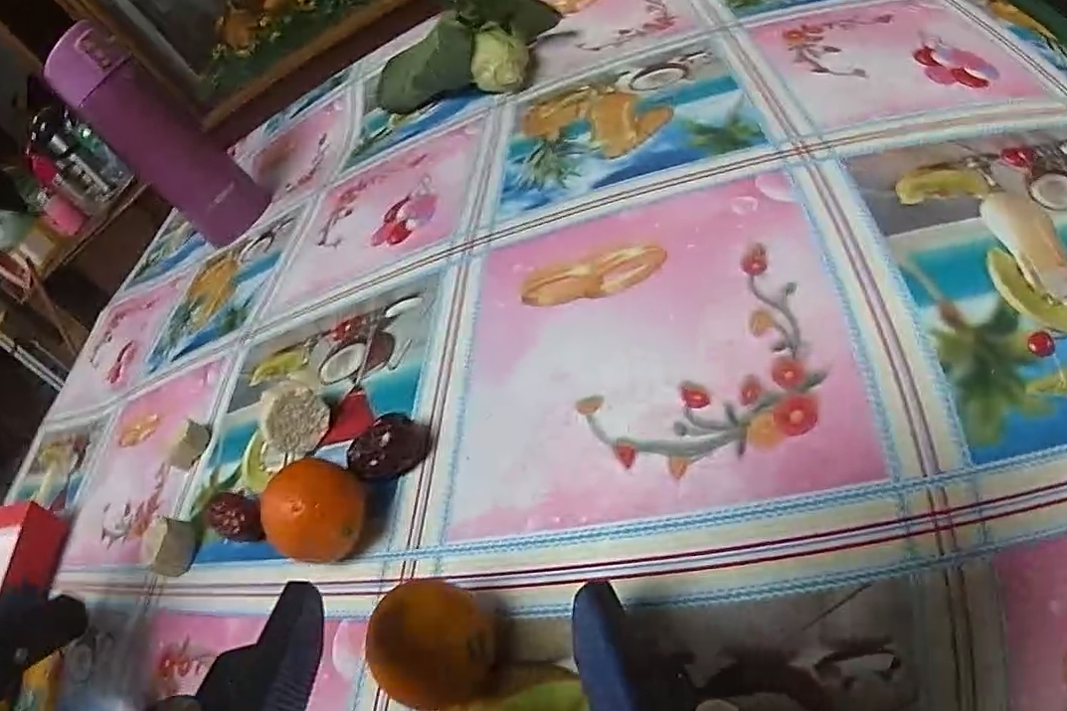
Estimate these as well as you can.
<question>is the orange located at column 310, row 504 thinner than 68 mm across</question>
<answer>Yes.</answer>
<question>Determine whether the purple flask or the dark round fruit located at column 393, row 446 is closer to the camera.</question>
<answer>The dark round fruit sits closer.</answer>
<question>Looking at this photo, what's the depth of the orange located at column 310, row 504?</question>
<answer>Somewhere near 175 mm.</answer>
